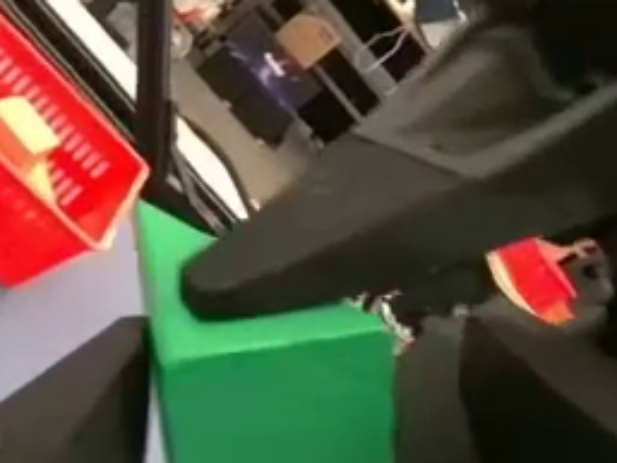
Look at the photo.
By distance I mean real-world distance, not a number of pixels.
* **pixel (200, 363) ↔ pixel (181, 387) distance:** 0.4 cm
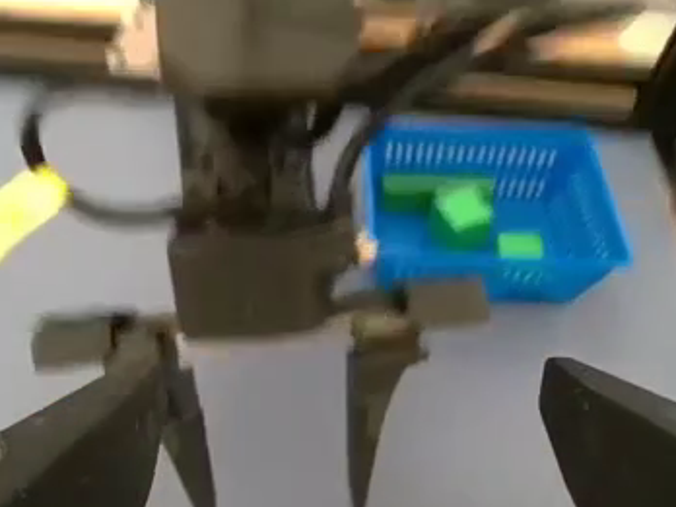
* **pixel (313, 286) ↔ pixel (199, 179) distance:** 7.0 cm
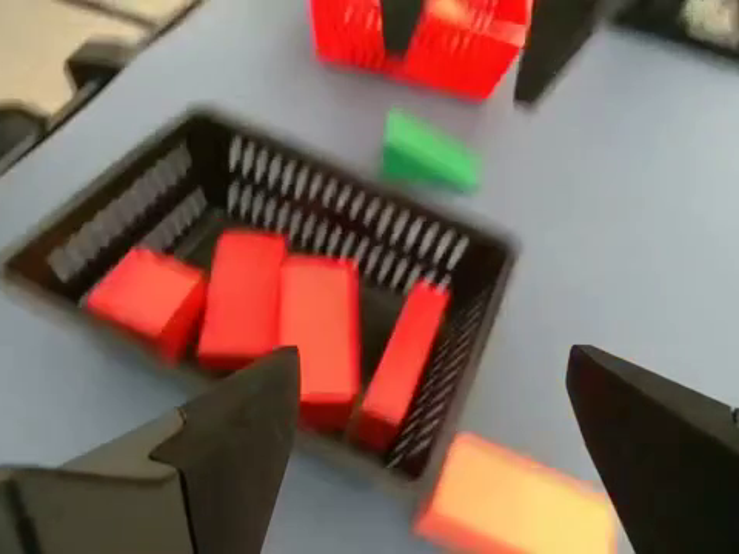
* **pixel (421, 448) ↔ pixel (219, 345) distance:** 8.3 cm
